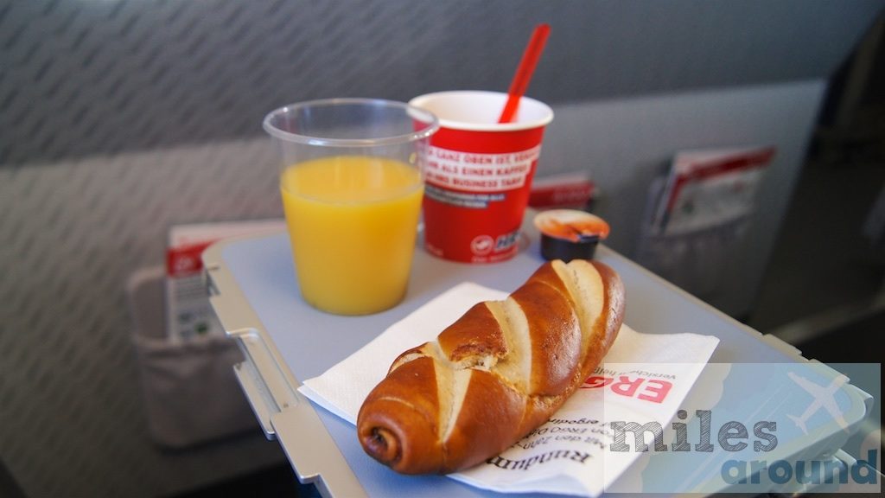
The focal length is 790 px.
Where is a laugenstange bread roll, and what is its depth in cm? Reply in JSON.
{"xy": [494, 371], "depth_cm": 31.4}
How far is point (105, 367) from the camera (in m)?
0.534
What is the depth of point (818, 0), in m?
0.613
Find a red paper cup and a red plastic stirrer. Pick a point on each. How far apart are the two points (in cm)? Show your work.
Red paper cup: pixel (478, 174), depth ≈ 42.3 cm
Red plastic stirrer: pixel (525, 72), depth ≈ 41.9 cm
Gap across the image ≈ 5.9 cm
Depth gap = 42.3 - 41.9 = 0.4 cm
Straight-line distance = √(gap across the image² + depth gap²) = √(5.9² + 0.4²) = 5.9 cm
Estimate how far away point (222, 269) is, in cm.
43.3
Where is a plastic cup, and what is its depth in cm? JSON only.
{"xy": [353, 198], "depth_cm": 37.2}
